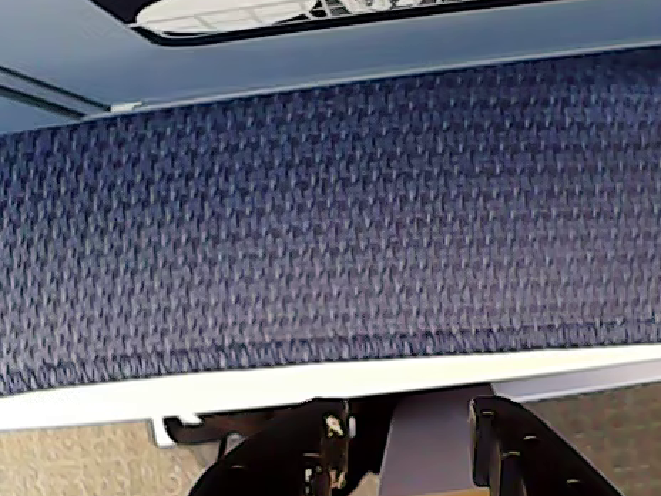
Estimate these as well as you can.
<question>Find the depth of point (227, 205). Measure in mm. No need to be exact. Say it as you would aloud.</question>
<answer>three hundred fifty-five millimetres</answer>
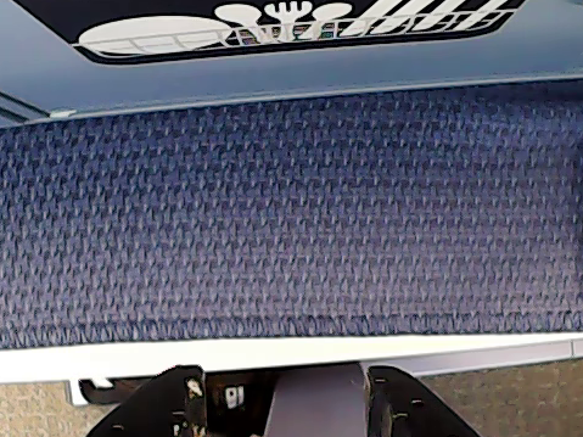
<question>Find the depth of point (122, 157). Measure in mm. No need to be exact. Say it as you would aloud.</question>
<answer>three hundred fifty-three millimetres</answer>
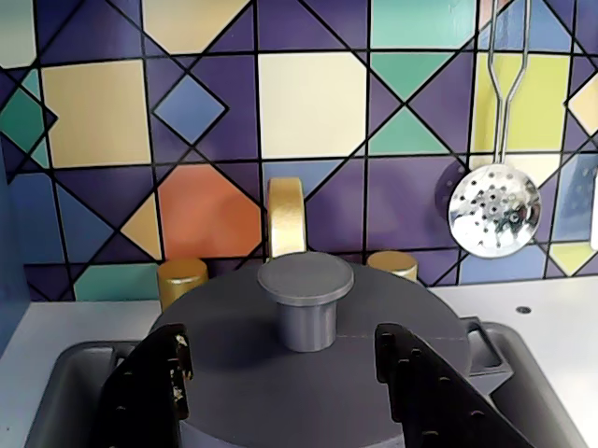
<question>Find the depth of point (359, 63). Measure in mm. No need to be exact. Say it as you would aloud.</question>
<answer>three hundred twelve millimetres</answer>
